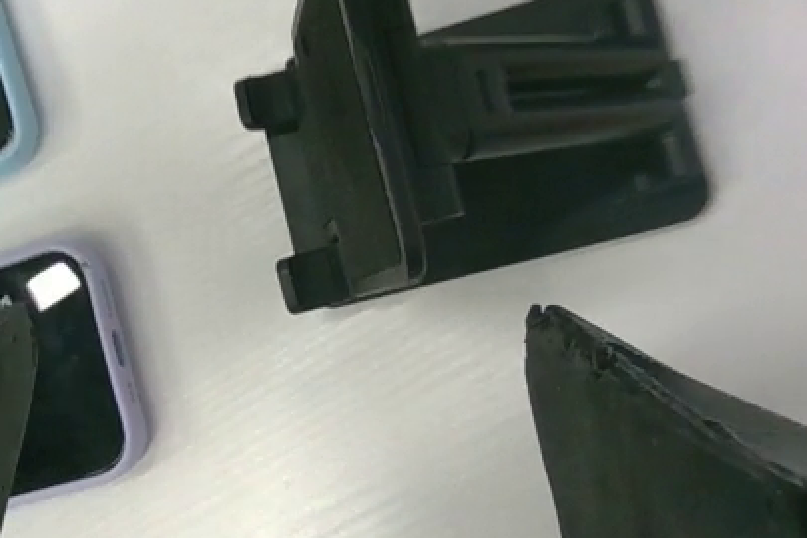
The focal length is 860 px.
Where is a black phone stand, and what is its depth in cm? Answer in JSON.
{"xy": [481, 144], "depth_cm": 17.2}
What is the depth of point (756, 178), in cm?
23.1
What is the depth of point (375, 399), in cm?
25.1
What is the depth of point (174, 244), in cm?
26.9
